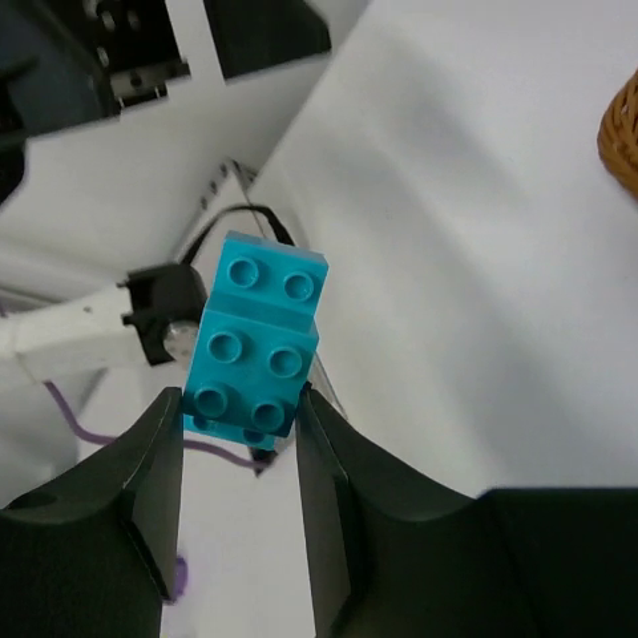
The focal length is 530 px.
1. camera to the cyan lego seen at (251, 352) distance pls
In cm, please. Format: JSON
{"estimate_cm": 13.8}
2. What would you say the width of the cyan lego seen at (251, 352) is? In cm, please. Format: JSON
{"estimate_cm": 3.1}
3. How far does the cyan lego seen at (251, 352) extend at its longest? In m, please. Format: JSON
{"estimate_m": 0.058}
